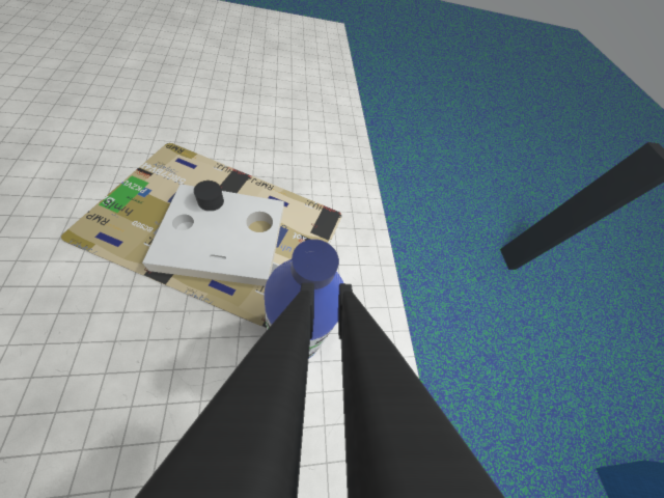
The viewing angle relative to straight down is 32 deg.
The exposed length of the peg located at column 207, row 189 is 24 mm.
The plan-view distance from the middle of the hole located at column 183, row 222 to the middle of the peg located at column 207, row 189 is 47 mm.
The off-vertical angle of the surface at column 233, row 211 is 90 deg.
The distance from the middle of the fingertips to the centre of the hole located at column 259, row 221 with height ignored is 189 mm.
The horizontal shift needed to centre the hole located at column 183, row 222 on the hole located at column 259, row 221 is 97 mm.
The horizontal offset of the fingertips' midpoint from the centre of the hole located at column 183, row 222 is 229 mm.
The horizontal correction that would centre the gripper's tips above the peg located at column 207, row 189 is 243 mm.
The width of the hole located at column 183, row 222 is 26 mm.
